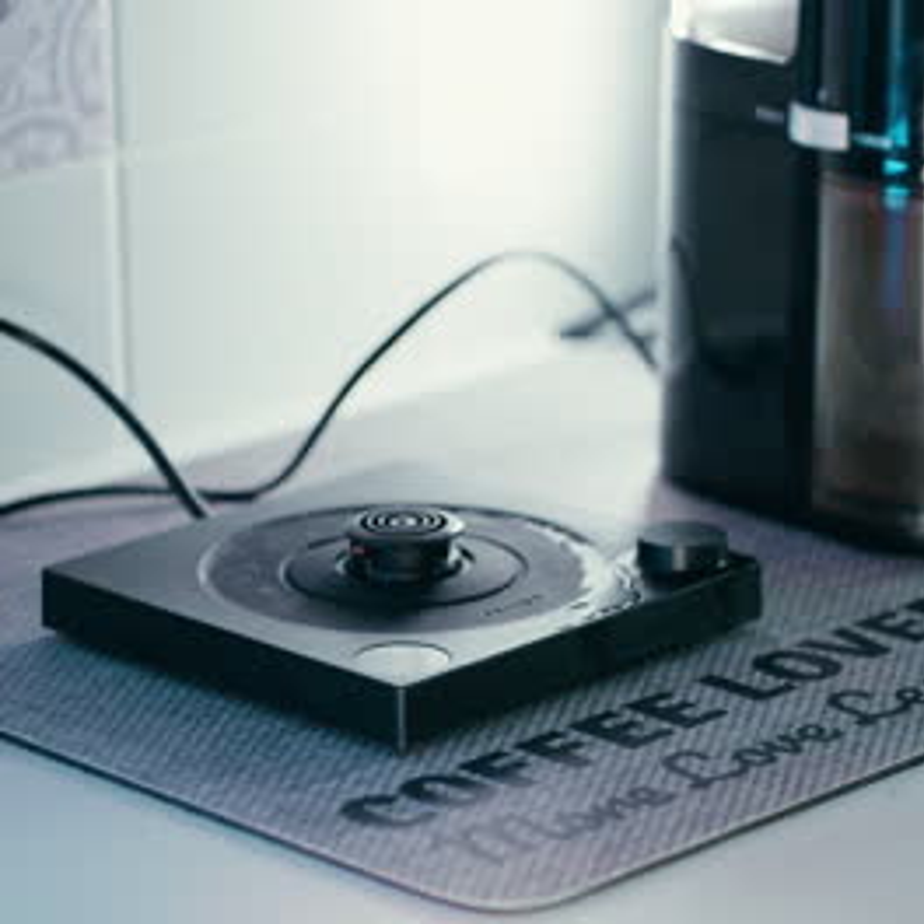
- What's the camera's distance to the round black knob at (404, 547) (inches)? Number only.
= 57.2
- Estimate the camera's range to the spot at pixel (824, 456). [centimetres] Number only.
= 159.2
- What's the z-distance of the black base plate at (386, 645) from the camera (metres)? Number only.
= 1.414
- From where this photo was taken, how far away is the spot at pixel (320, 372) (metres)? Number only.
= 1.746
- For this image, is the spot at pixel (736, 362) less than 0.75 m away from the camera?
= No.
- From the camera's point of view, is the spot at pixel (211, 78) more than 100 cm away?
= Yes.
